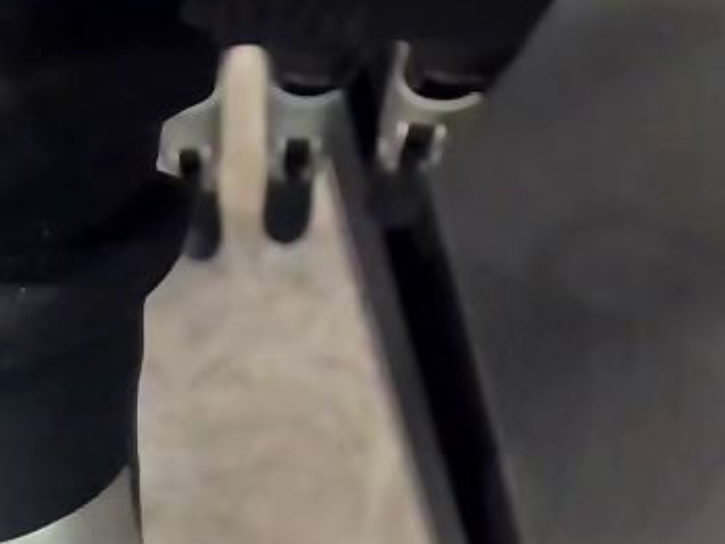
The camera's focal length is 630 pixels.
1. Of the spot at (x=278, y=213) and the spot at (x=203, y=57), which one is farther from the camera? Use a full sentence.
Ranking the spot at (x=203, y=57) and the spot at (x=278, y=213) by depth, the farther comes out as the spot at (x=278, y=213).
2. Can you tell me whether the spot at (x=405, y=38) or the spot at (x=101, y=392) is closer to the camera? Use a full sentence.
Of the spot at (x=405, y=38) and the spot at (x=101, y=392), the camera is closer to the spot at (x=101, y=392).
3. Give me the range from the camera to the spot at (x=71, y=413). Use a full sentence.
The spot at (x=71, y=413) is at a depth of 5.9 cm.
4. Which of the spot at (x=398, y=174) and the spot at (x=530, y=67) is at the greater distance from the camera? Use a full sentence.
From the camera's viewpoint, the farther of the spot at (x=398, y=174) and the spot at (x=530, y=67) is the spot at (x=530, y=67).
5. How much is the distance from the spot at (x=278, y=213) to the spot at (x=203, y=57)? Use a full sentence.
The estimated distance from the spot at (x=203, y=57) to the spot at (x=278, y=213) is 12.3 cm.
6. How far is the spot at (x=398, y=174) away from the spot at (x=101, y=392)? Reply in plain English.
Straight-line distance, the spot at (x=398, y=174) to the spot at (x=101, y=392): 12.6 cm.
